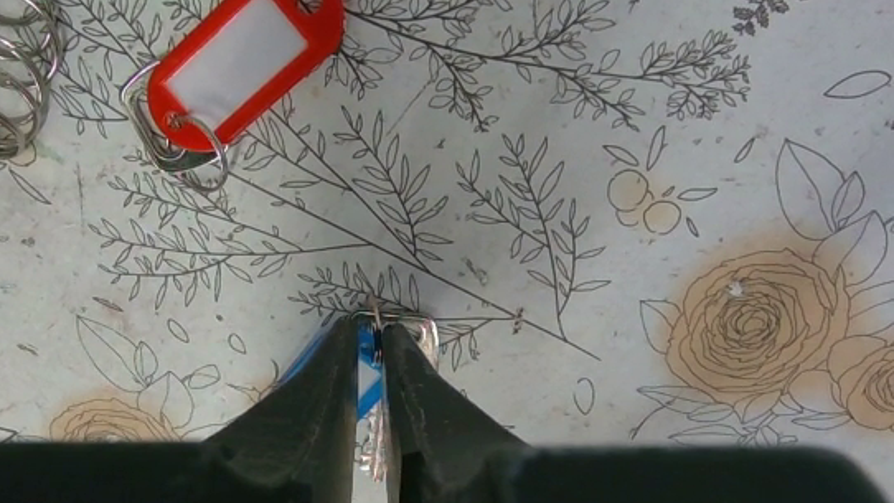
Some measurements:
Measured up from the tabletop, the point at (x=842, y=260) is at 0 centimetres.
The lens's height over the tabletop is 14 centimetres.
